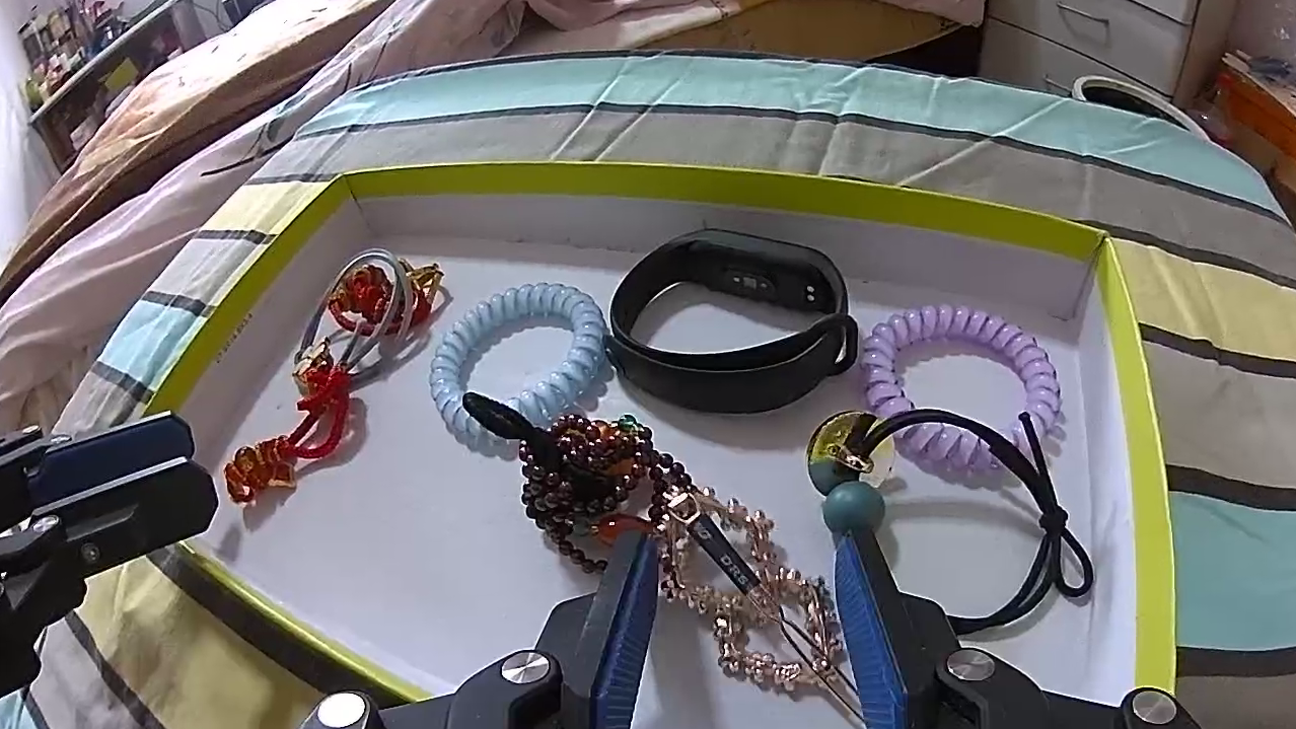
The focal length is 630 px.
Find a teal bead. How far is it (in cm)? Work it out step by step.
Pixel: (856, 506)
Edges: (821, 510), (883, 501)
Size in pixels = √((883 − 821)² + (510 − 501)²) = 63 px
Physical size ≈ 1.4 cm
Distance from the camera = focal length × physical size ÷ size in pixels = 630 × 1.4 ÷ 63 = 14.0 cm
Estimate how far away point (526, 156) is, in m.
0.252
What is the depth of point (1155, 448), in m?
0.108
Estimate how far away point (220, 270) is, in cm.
23.1
